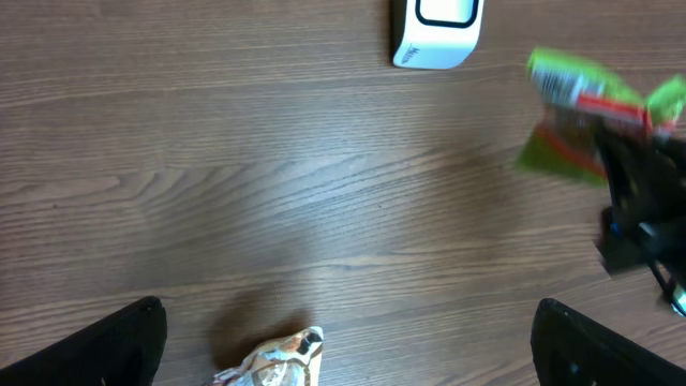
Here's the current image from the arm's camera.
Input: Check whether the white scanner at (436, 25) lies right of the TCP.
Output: Yes
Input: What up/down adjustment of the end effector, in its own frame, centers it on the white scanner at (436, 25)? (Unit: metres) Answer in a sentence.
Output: The up/down offset of the white scanner at (436, 25) from the tool axis, in gripper coordinates, is 0.07 m up.
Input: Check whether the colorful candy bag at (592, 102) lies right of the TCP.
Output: Yes
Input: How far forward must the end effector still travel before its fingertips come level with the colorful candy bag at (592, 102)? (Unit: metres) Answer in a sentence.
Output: The remaining forward travel before the fingers are even with the colorful candy bag at (592, 102) is 0.19 m.
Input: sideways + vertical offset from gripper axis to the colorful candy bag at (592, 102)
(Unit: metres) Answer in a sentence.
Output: The in-plane displacement from the gripper axis to the colorful candy bag at (592, 102) amounts to 0.18 m right and 0.02 m up.
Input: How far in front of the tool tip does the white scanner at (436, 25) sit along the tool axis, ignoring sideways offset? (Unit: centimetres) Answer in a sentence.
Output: In the gripper's forward direction, the gap from the tips to the white scanner at (436, 25) measures 35 cm.
